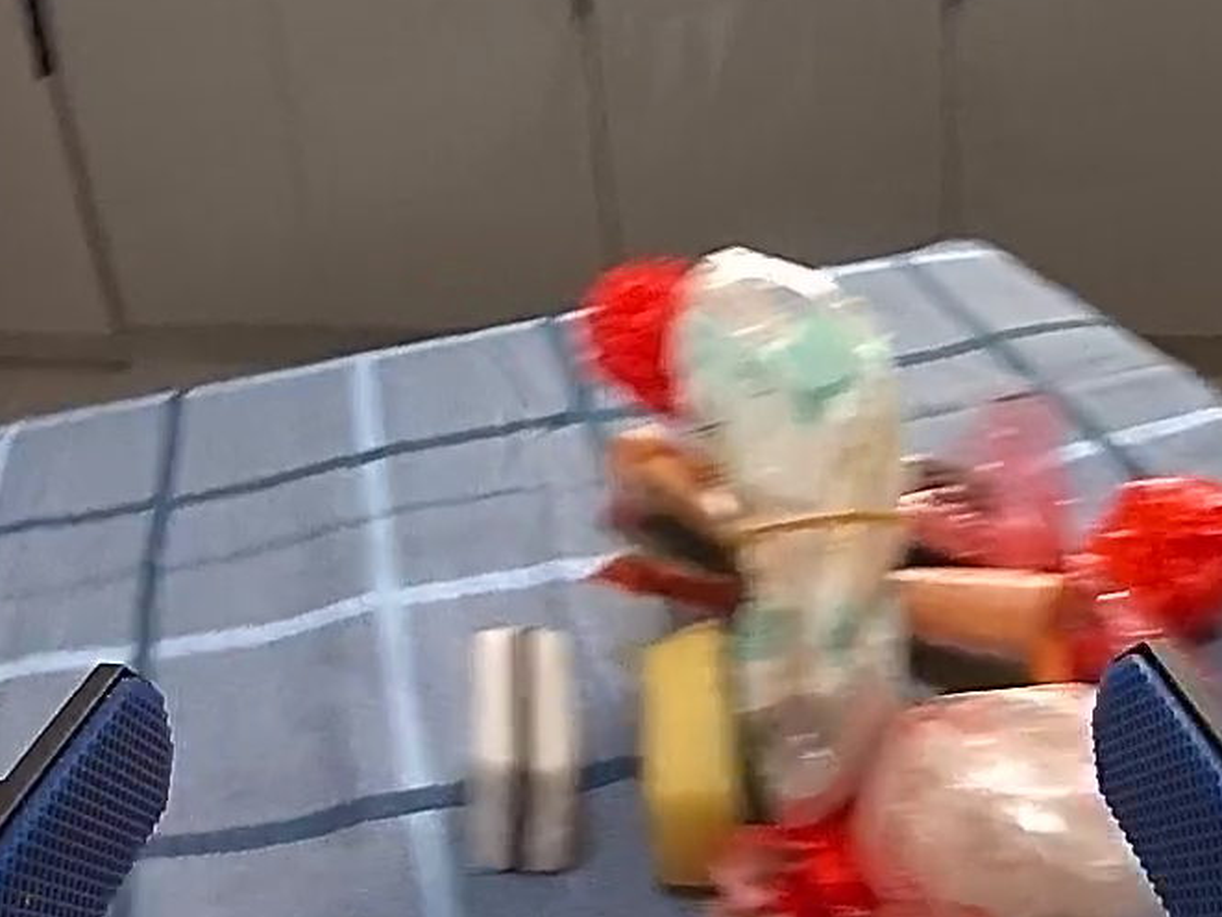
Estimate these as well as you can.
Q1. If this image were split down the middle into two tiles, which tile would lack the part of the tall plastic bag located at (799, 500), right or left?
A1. Left

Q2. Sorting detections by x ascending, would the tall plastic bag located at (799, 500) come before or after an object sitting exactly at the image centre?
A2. After

